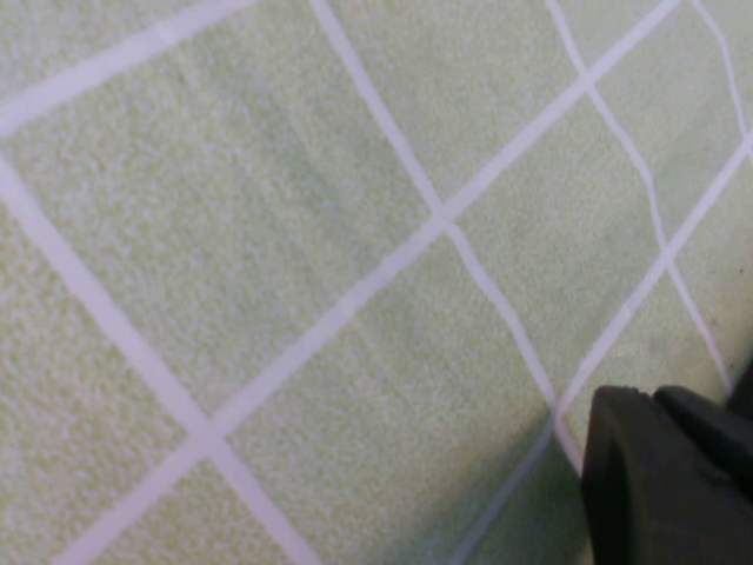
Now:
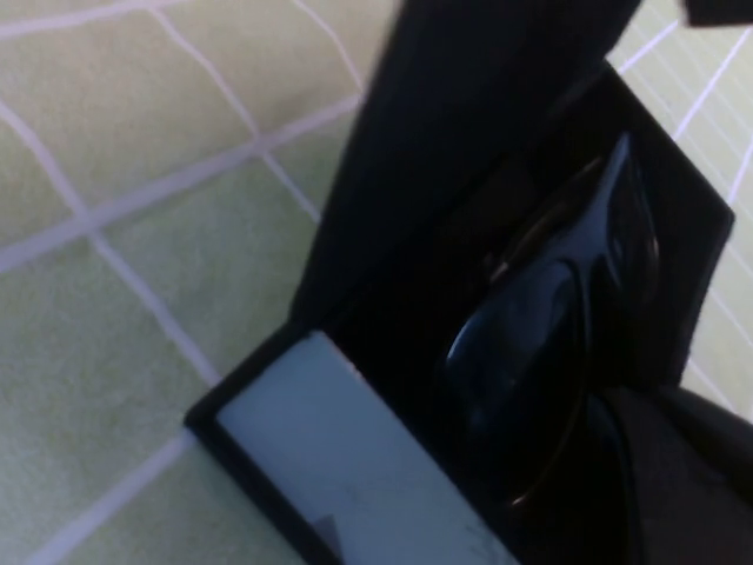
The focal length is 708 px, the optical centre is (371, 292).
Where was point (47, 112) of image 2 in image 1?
[341, 500]
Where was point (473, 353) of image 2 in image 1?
out of view
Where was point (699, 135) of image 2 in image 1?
out of view
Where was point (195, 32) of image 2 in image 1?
[501, 246]
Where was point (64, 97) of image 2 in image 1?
[359, 461]
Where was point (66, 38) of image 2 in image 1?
[359, 340]
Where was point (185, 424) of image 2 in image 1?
out of view
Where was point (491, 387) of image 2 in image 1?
out of view
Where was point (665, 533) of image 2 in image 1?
on the gripper
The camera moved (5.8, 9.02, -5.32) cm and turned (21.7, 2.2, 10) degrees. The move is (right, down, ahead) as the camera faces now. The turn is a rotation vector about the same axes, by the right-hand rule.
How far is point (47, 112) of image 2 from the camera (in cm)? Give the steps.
Match in image 1: (341, 500)
Lens distortion: small
Corrected for the turn = (341, 500) rotated by (-21.7, -2.2, -10) degrees = (376, 851)
Parallax in y = 851 - 112 = 739 px
Pixels from centre = 851 - 292 = 559 px
Depth = (focal length × move down - pixels from centre × move ahead) / parallax = (708 × 9.02 - 559 × (-5.32)) / 739 = (6386.16 - (-2973.88)) / 739 = 9360.04 / 739 = 12.7 cm
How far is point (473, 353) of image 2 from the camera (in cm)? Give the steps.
Match in image 1: out of view, so can't triangulate
Depth ≈ 14.5 cm
